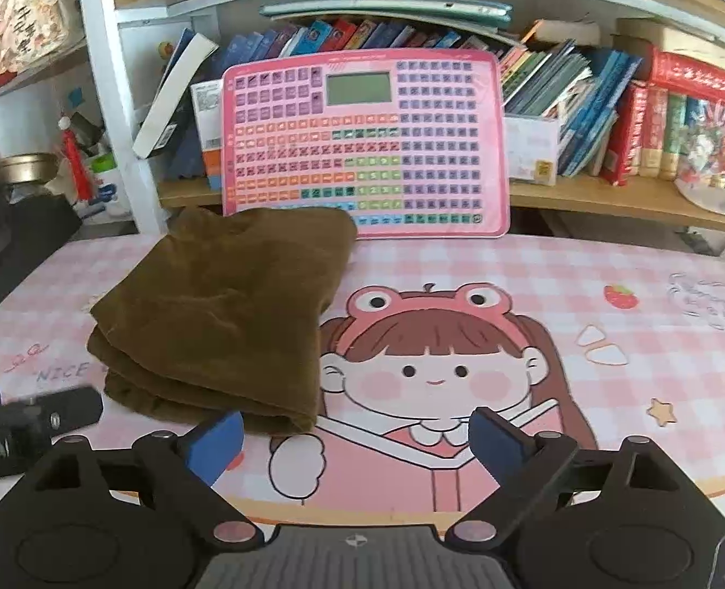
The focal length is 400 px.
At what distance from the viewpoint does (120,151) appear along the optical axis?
441 mm

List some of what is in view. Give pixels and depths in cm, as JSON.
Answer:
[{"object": "shelf board", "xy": [641, 203], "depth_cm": 41.9}]

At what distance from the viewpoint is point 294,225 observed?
345 millimetres

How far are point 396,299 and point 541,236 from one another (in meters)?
0.201

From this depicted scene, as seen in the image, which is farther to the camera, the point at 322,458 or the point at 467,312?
the point at 467,312

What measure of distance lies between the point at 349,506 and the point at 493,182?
1.151 feet

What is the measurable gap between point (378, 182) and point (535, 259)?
7.20 inches

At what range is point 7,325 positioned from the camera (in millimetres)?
365

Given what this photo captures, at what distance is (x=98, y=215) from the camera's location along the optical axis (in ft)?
1.969

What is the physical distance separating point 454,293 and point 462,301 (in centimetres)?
1.2

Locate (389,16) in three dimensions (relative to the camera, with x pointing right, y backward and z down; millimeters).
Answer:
(30, -363, -298)

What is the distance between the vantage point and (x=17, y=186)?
1.703ft

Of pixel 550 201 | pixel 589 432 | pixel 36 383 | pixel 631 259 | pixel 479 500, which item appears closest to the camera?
pixel 479 500

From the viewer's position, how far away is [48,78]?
0.608m

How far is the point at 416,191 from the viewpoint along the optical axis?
1.387ft

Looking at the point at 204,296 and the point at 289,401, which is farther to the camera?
the point at 204,296

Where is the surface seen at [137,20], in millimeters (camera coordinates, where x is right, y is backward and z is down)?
(-296, -392, -372)

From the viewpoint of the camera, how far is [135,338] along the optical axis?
0.244 metres
